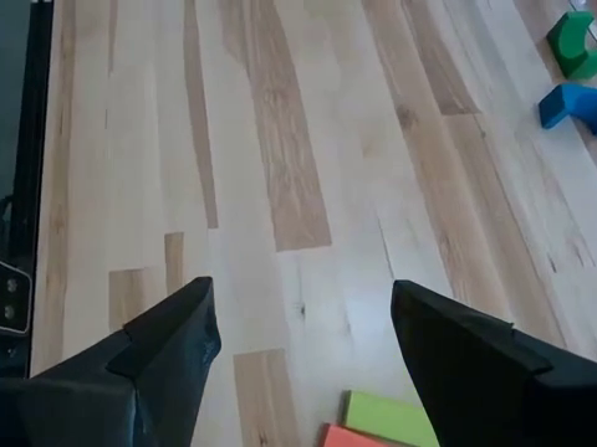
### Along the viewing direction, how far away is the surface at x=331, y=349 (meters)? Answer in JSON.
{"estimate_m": 0.30}

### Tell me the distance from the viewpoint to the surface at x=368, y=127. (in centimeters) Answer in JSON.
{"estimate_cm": 38}

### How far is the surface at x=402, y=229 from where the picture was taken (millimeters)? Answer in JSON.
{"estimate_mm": 343}

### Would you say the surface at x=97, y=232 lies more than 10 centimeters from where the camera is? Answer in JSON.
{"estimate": true}

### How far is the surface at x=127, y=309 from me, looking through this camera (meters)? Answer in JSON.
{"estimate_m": 0.29}

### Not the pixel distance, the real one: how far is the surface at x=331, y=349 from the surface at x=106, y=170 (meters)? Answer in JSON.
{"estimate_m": 0.23}

